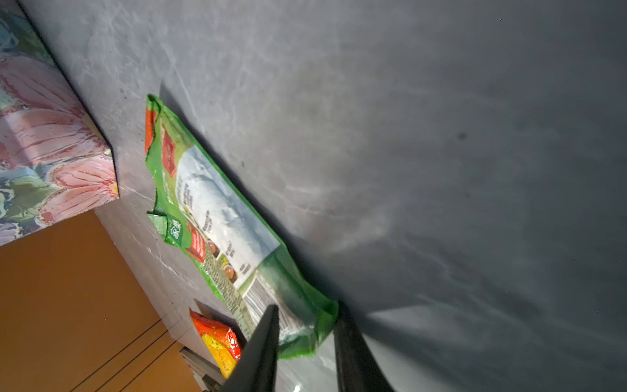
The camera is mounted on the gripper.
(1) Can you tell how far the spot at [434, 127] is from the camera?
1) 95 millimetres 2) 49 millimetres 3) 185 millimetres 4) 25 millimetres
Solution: 2)
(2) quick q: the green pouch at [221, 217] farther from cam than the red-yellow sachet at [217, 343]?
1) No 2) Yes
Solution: 1)
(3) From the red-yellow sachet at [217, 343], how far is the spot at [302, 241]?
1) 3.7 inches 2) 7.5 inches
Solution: 2)
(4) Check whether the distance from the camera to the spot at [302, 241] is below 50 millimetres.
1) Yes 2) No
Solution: 2)
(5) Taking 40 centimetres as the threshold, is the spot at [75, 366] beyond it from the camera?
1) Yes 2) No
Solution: 1)
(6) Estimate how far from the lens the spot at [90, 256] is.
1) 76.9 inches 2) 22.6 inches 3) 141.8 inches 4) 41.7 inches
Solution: 2)
